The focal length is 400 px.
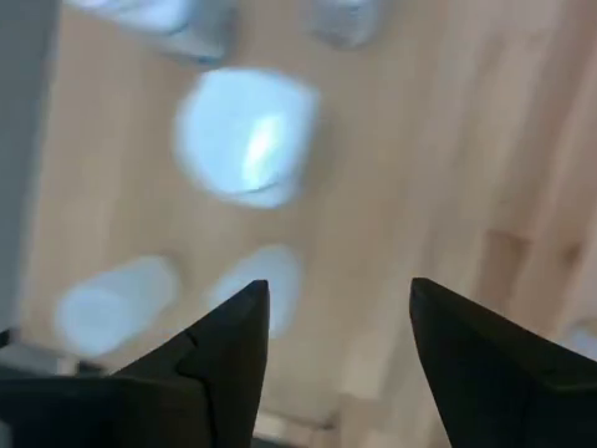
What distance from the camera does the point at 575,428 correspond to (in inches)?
1.95

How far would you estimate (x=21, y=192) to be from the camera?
46.12 inches

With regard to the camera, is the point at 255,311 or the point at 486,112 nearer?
the point at 255,311

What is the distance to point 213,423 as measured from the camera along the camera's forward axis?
61mm

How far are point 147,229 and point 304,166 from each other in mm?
160

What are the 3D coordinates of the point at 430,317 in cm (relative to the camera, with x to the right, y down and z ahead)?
(3.0, 2.1, 9.1)

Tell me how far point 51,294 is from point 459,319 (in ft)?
1.401

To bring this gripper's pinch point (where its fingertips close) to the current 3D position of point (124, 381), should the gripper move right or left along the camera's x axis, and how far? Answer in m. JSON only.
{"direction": "left", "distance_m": 0.027}

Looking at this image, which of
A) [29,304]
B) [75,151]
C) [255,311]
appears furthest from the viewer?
[29,304]

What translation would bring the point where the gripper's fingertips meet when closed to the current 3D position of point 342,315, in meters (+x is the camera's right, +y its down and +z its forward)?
(0.029, 0.064, 0.261)

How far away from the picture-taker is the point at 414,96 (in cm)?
33.9

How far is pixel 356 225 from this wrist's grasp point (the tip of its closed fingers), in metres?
0.253

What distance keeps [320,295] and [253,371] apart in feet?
0.952

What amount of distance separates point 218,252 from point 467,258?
22.4 cm

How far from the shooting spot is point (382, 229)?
357 mm

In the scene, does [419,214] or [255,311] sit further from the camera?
[419,214]

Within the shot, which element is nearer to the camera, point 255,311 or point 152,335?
point 255,311

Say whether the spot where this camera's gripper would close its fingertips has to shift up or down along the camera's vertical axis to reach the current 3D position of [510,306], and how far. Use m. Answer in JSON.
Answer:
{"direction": "down", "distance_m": 0.053}

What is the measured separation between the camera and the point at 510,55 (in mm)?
327

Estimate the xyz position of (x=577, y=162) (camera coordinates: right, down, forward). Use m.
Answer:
(0.233, -0.051, 0.331)

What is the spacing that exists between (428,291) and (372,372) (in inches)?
12.10

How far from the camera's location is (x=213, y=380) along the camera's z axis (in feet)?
0.200

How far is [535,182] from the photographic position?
0.337 metres

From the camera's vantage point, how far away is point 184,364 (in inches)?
2.45

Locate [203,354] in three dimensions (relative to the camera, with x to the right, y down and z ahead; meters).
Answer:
(-0.016, 0.021, 0.066)

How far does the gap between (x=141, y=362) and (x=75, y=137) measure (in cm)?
37.8

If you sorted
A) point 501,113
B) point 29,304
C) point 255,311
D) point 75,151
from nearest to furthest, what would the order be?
point 255,311 < point 501,113 < point 75,151 < point 29,304
